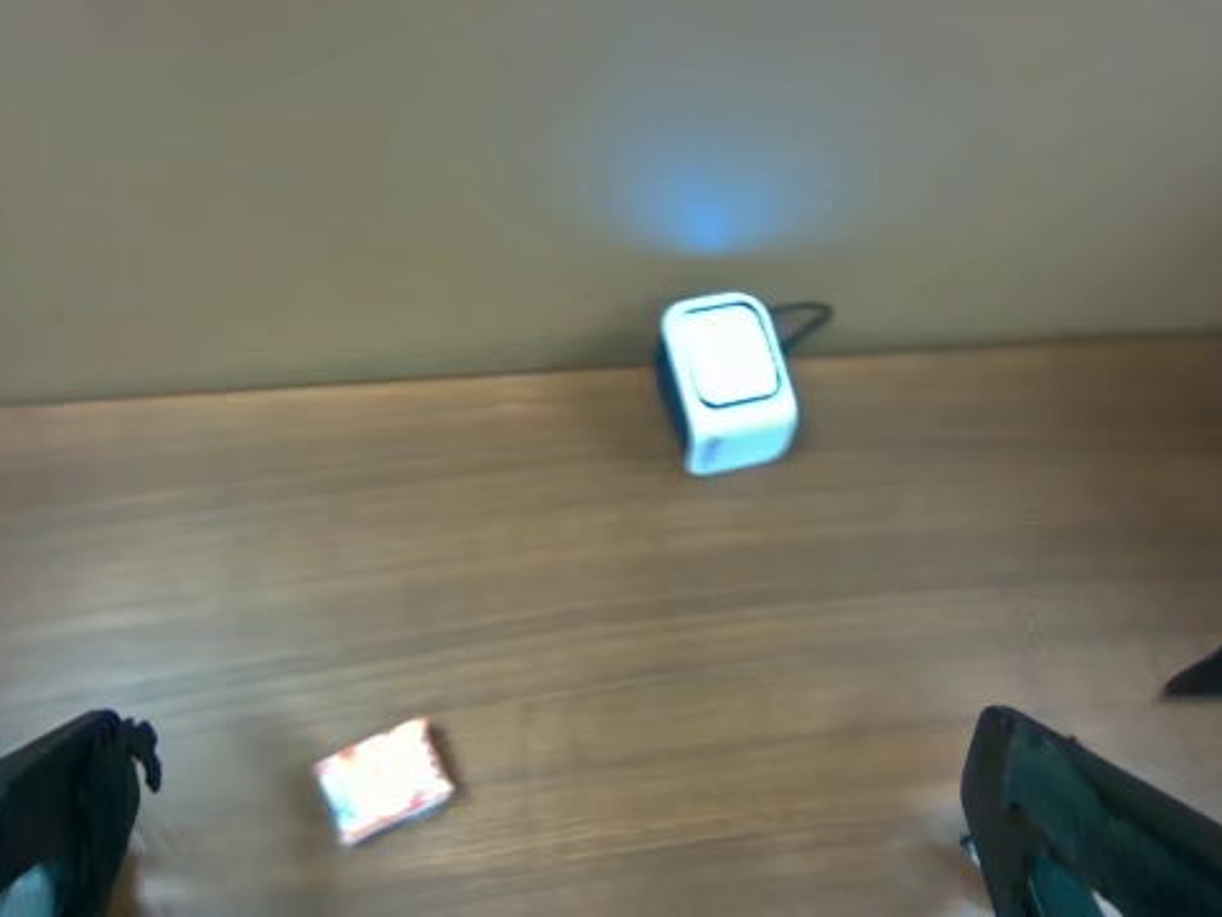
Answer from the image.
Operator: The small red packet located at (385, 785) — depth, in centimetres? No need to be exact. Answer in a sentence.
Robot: In this image, the depth of the small red packet located at (385, 785) is roughly 50 centimetres.
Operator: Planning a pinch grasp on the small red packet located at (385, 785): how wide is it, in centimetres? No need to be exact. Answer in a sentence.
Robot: The small red packet located at (385, 785) is roughly 7 centimetres across.
